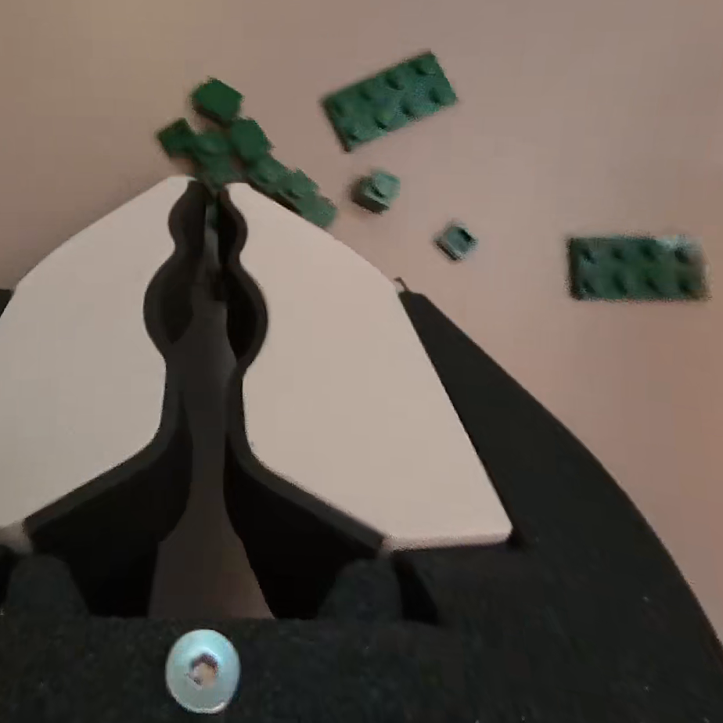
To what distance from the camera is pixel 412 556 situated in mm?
70

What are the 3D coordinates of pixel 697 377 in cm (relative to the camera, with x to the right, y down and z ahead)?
(8.0, 0.1, 18.6)

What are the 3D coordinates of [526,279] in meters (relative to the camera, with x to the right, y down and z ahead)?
(0.040, -0.023, 0.174)

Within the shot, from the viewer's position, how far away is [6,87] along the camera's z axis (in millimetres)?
137

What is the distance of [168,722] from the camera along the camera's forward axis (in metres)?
0.051

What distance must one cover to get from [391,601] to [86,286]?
58 mm

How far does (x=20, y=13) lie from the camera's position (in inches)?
5.35

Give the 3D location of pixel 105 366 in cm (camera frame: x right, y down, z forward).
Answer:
(-3.3, 0.1, 7.8)

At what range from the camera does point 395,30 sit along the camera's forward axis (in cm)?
16.2

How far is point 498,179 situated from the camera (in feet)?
0.561

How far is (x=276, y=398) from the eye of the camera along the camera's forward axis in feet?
0.262

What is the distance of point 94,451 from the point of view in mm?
69

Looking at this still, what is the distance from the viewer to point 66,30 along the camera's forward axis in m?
0.140
